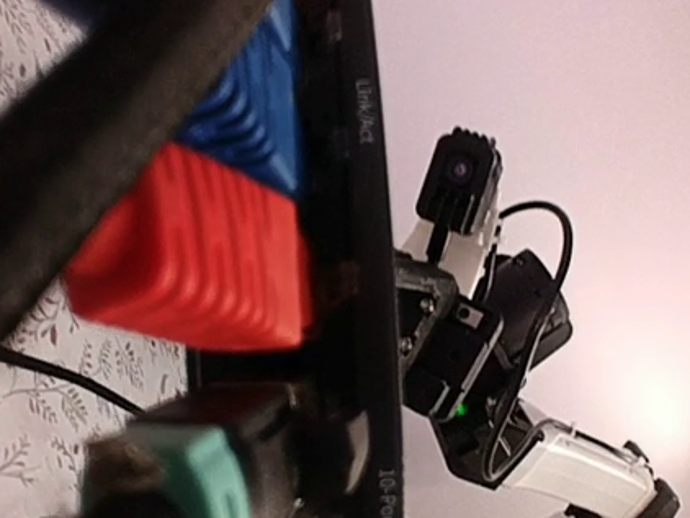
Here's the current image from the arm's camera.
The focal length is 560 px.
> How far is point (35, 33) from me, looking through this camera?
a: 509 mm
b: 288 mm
b: 288 mm
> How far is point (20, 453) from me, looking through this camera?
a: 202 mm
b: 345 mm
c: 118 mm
a: 202 mm
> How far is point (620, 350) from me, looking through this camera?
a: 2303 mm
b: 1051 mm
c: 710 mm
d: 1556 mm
c: 710 mm
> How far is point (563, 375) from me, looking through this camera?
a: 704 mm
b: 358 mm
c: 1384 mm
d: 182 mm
a: 704 mm
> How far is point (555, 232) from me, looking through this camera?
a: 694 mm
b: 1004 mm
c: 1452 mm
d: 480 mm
a: 694 mm
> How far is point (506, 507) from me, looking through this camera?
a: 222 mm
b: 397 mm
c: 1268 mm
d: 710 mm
d: 710 mm
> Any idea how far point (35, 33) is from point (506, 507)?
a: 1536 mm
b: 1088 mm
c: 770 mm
c: 770 mm
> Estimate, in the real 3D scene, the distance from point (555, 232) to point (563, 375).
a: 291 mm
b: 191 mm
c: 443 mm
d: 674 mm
b: 191 mm
